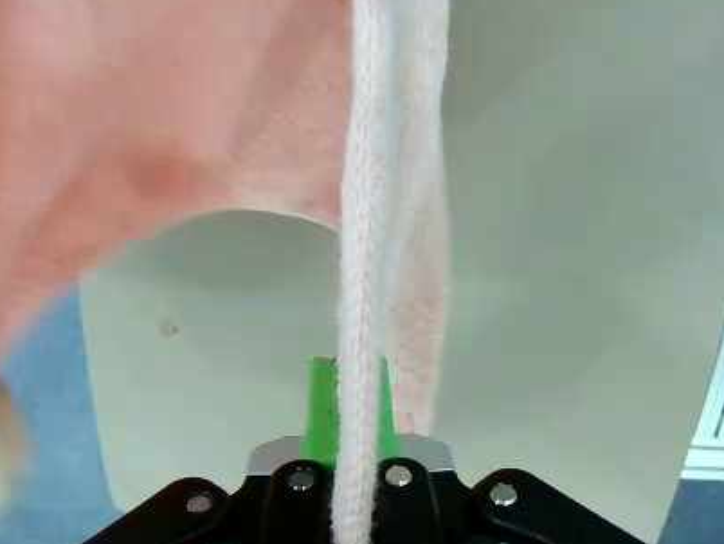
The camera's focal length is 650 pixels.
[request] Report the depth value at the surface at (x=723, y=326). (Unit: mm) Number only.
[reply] 494
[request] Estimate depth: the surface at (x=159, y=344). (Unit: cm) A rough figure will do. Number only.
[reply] 61
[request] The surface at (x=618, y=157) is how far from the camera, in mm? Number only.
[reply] 470
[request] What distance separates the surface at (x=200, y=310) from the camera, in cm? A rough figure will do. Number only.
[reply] 59
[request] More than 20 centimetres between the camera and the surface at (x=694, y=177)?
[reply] Yes.
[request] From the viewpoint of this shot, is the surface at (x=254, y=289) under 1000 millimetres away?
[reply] Yes.
